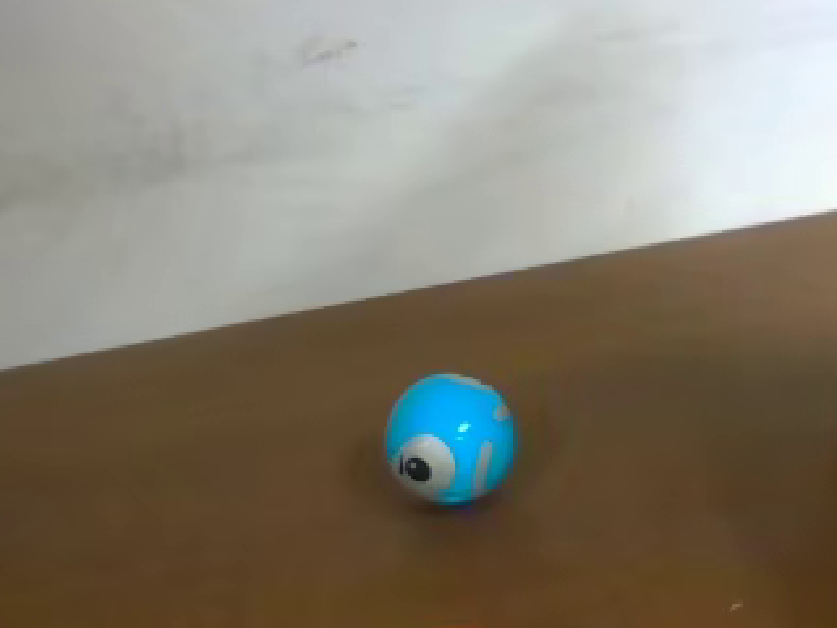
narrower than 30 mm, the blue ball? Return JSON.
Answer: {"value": false}
